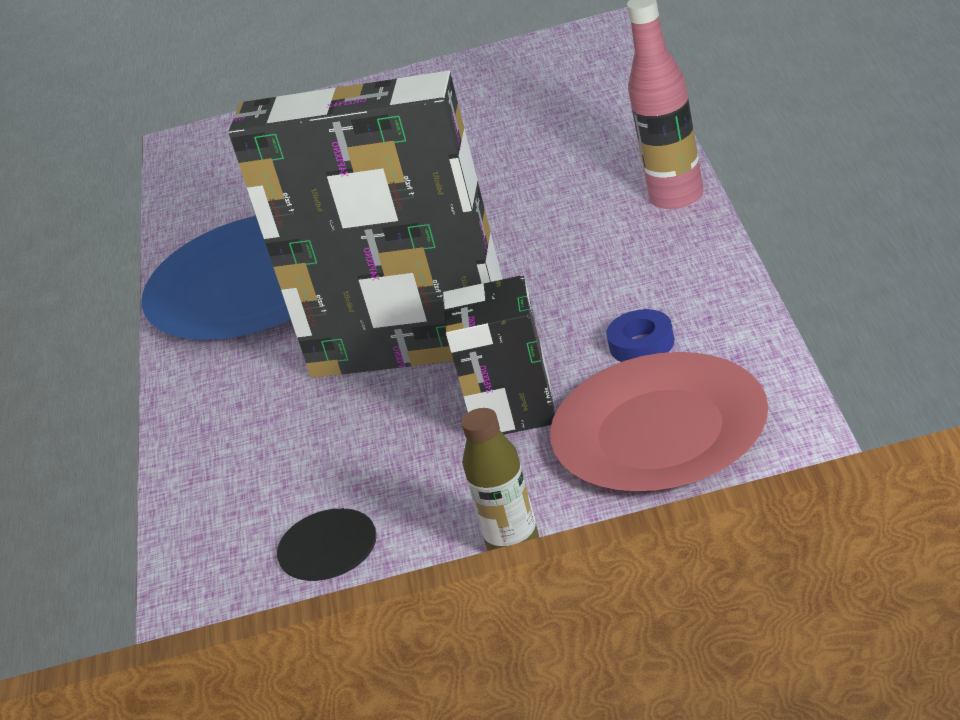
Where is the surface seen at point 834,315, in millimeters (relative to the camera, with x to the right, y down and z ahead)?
(545, -68, 2853)

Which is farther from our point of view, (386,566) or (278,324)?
(278,324)

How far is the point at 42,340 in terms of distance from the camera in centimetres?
330.1

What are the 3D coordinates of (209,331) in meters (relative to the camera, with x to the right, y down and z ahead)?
(-0.288, -0.030, 1.973)

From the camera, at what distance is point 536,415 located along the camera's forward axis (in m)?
1.73

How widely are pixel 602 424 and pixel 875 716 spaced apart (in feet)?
1.73

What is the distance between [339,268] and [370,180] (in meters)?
0.11

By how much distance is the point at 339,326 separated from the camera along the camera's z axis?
6.035ft

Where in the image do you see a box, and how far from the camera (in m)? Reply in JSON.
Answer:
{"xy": [499, 353], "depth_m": 1.684}

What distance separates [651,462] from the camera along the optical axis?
165.4 centimetres

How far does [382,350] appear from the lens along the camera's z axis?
185.2cm

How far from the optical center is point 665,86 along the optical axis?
1912 mm

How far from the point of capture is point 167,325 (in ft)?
6.56

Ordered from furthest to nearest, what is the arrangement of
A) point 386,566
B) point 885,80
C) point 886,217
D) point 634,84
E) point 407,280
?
point 885,80
point 886,217
point 634,84
point 407,280
point 386,566

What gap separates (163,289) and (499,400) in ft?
1.72

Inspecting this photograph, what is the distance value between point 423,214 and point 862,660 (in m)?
0.70

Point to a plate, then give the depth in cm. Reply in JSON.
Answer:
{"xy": [659, 421], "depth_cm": 169.8}

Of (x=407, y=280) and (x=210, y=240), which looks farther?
(x=210, y=240)

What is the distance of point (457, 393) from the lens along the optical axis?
1.81 m
